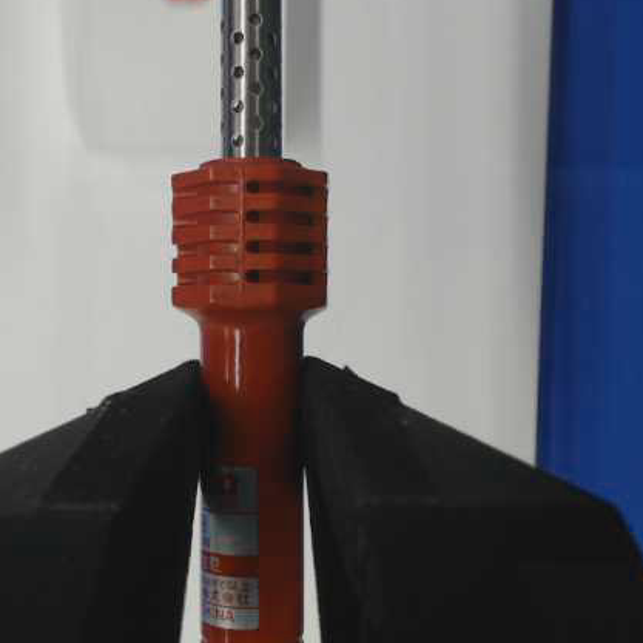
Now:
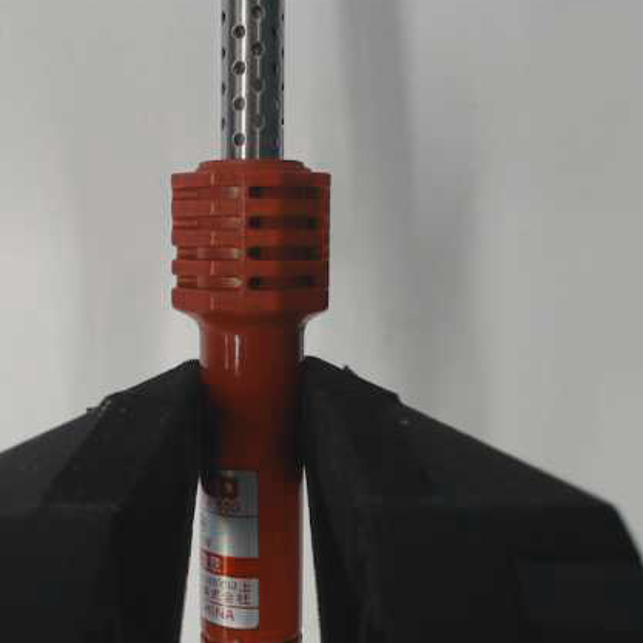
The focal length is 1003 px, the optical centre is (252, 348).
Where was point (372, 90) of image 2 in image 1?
hidden
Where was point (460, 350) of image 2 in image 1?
hidden
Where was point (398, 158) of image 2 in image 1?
hidden
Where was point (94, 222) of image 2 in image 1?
[93, 345]
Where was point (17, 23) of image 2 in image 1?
[44, 217]
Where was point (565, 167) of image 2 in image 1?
[412, 303]
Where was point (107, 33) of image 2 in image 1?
[102, 221]
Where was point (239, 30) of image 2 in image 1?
moved
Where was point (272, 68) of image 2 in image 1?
moved
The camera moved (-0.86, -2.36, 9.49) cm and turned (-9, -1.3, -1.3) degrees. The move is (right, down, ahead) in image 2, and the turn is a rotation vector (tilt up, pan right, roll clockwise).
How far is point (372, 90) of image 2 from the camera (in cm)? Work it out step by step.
In image 1: hidden, so can't triangulate
Depth by eye ≈ 20.2 cm
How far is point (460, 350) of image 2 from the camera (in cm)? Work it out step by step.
In image 1: hidden, so can't triangulate
Depth by eye ≈ 22.4 cm
